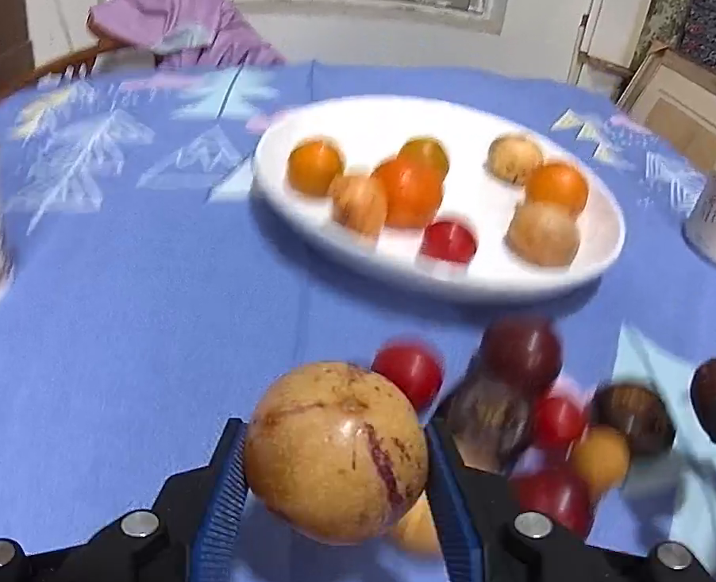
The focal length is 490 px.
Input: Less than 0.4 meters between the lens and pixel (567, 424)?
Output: yep
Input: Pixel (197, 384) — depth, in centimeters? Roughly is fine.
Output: 21 centimeters
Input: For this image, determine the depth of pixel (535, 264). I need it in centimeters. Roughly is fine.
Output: 29 centimeters
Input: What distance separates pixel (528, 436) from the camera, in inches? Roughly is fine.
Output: 7 inches
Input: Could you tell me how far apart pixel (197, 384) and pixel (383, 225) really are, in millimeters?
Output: 135 millimeters
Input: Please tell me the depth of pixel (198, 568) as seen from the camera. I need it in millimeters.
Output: 65 millimeters
